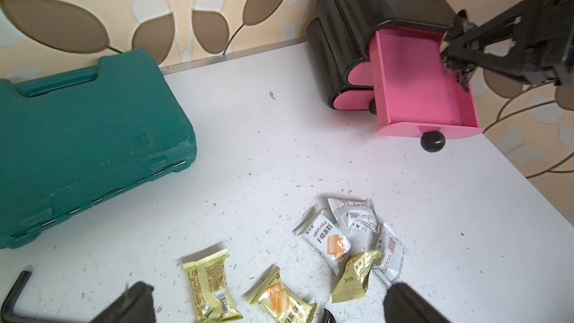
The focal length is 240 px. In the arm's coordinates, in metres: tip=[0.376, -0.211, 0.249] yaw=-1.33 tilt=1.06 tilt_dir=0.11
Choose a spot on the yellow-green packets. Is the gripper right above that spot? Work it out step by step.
Yellow-green packets: at (213, 293)
Going straight down, the gripper lands at: (227, 315)
Gap right in the picture ≈ -0.018 m
Gap up in the picture ≈ 0.020 m
Picture right, in the arm's axes = (cos(yaw), sin(yaw)) = (cos(-1.33), sin(-1.33)) = (0.238, -0.971)
Picture up, in the arm's axes = (-sin(yaw), cos(yaw)) = (0.971, 0.238)
Move = gap right * picture right + gap up * picture up = -0.018 * (0.238, -0.971) + 0.020 * (0.971, 0.238) = (0.015, 0.022) m
New position = tip + move = (0.376, -0.211) + (0.015, 0.022) = (0.391, -0.189) m
Length of the move = sqrt(0.015^2 + 0.022^2) = 0.027 m
Lined up (within 0.02 m)? 0.027 >= 0.02, so no
